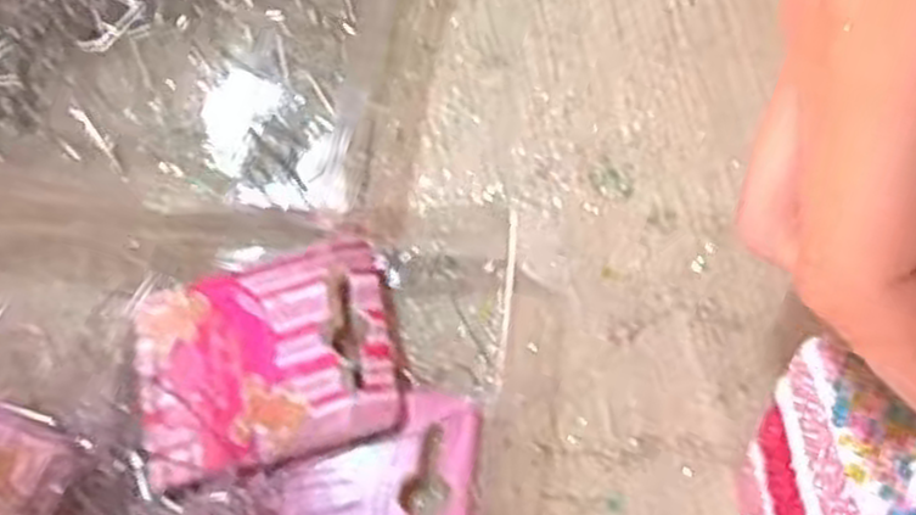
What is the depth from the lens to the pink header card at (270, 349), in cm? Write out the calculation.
Opposite edges: (137, 397), (396, 327)
Physical size parallel to the image plane: about 6.2 cm
Size in the image = sqrt((396 - 137)^2 + (397 - 327)^2) = 268 px
Focal length: about 960 px
Distance = focal length * physical size / size in the image = 960 * 6.2 / 268 = 22.2 cm
